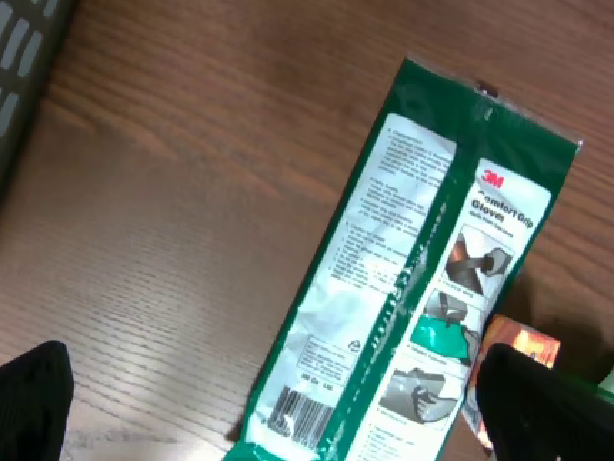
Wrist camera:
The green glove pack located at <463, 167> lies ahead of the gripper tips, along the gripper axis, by 0.221 metres.
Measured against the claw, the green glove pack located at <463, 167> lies right.
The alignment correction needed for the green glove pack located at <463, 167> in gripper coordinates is 0.129 metres right and 0.043 metres down.
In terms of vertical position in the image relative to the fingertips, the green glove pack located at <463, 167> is further up.
